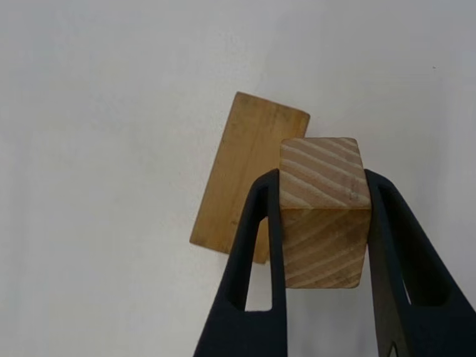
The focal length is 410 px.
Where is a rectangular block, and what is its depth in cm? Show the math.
Pixel: (265, 121)
Edge pixels: (225, 252), (273, 103)
Size in the image = √((273 - 225)² + (252 - 103)²) = 157 px
Physical size ≈ 6.1 cm
Distance from the camera = focal length × physical size / size in the image = 410 × 6.1 / 157 = 15.9 cm
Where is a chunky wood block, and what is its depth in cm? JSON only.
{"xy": [324, 193], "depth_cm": 11.7}
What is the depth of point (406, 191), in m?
0.20
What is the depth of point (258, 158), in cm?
15.6
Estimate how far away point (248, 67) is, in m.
0.20
